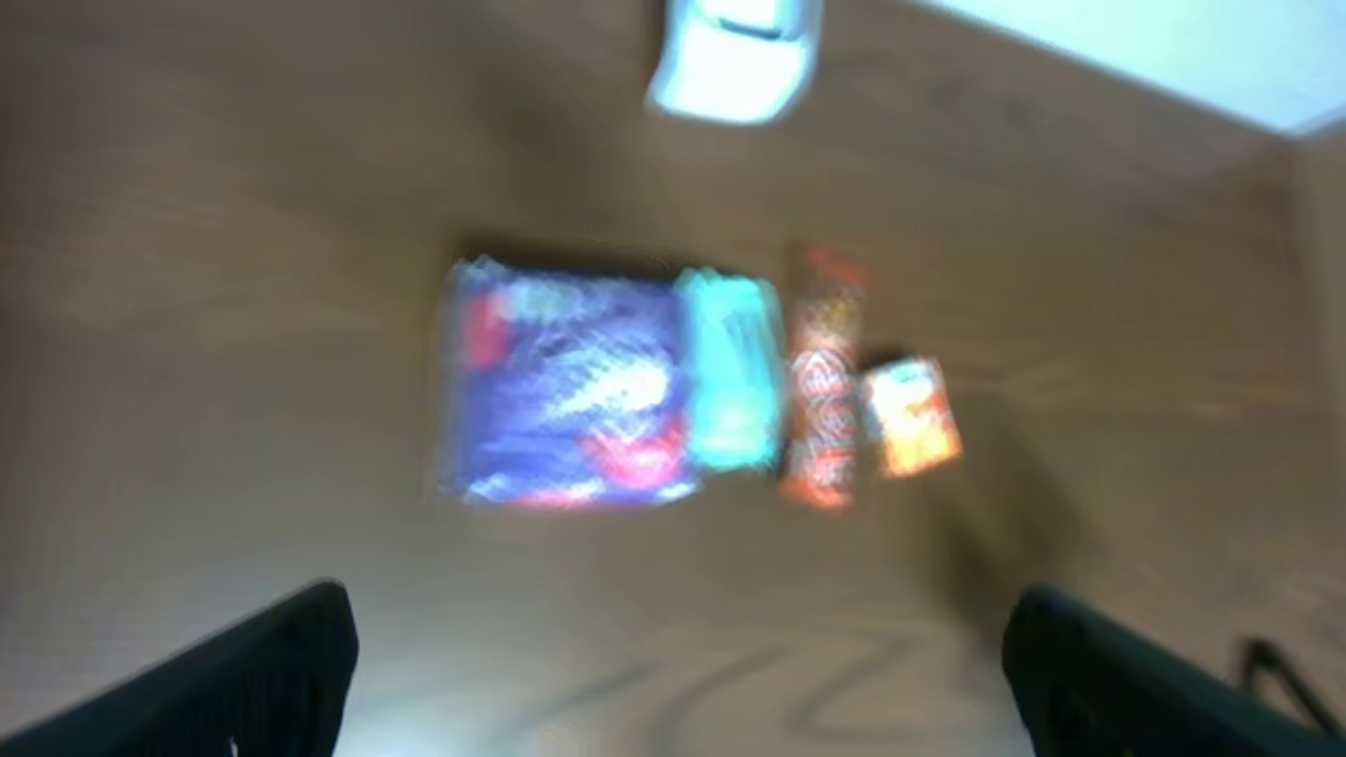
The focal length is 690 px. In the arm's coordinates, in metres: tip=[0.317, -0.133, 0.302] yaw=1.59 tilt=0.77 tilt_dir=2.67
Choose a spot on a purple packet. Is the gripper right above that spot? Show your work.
Purple packet: at (573, 387)
Going straight down, the gripper lands at: (438, 545)
Gap right in the picture ≈ 0.056 m
Gap up in the picture ≈ 0.082 m
Picture right, in the arm's axes = (cos(yaw), sin(yaw)) = (cos(1.59), sin(1.59)) = (-0.019, 1.000)
Picture up, in the arm's axes = (-sin(yaw), cos(yaw)) = (-1.000, -0.019)
Move = gap right × picture right + gap up × picture up = 0.056 × (-0.019, 1.000) + 0.082 × (-1.000, -0.019) = (-0.083, 0.054) m
Goal = tip + move = (0.317, -0.133) + (-0.083, 0.054) = (0.234, -0.079) m
Distance to move = √((-0.083)² + 0.054²) = 0.099 m
Lined up (within 0.02 m)? 0.099 ≥ 0.02, so no
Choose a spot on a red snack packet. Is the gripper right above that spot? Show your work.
Red snack packet: at (825, 337)
Going straight down, the gripper lands at: (438, 545)
Gap right in the picture ≈ 0.256 m
Gap up in the picture ≈ 0.147 m
Picture right, in the arm's axes = (cos(yaw), sin(yaw)) = (cos(1.59), sin(1.59)) = (-0.019, 1.000)
Picture up, in the arm's axes = (-sin(yaw), cos(yaw)) = (-1.000, -0.019)
Move = gap right × picture right + gap up × picture up = 0.256 × (-0.019, 1.000) + 0.147 × (-1.000, -0.019) = (-0.152, 0.253) m
Goal = tip + move = (0.317, -0.133) + (-0.152, 0.253) = (0.165, 0.120) m
Distance to move = √((-0.152)² + 0.253²) = 0.295 m
Lined up (within 0.02 m)? 0.295 ≥ 0.02, so no
